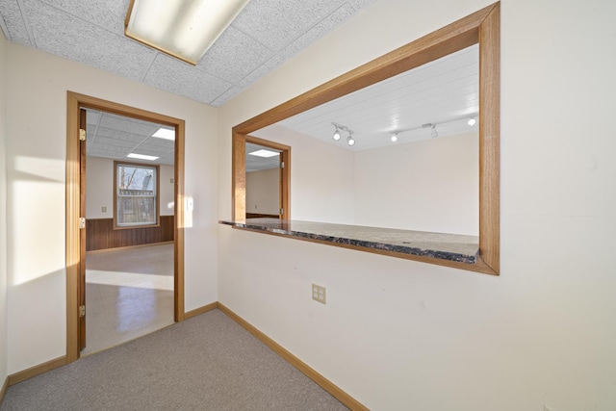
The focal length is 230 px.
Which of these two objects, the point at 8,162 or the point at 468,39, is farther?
the point at 8,162

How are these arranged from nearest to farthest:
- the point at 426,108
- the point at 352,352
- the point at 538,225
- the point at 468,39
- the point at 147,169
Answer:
the point at 538,225 → the point at 468,39 → the point at 352,352 → the point at 426,108 → the point at 147,169

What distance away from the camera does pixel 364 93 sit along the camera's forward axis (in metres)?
2.27

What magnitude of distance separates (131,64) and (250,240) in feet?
5.85

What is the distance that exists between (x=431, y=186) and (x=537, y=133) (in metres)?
3.35

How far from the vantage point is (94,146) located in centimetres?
457

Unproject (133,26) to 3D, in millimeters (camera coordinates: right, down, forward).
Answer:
(-1081, -1108, 1425)

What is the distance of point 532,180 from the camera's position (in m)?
0.84

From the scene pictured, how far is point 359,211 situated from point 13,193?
4403mm

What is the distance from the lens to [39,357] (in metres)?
1.72

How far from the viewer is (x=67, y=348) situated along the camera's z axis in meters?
1.83

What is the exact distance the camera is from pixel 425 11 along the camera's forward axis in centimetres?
109

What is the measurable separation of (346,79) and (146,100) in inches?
79.5

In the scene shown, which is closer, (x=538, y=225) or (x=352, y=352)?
(x=538, y=225)

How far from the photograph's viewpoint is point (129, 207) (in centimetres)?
641

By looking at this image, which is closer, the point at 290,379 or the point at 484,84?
the point at 484,84

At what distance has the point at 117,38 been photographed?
5.24ft

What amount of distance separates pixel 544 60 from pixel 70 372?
331 cm

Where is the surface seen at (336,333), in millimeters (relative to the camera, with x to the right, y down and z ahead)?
(189, 853, 1534)

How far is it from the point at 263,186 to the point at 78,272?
591 cm

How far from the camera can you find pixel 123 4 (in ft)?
4.28

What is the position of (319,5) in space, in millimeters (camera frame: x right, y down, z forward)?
(63, -1135, 1305)

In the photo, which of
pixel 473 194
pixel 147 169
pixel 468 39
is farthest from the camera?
pixel 147 169
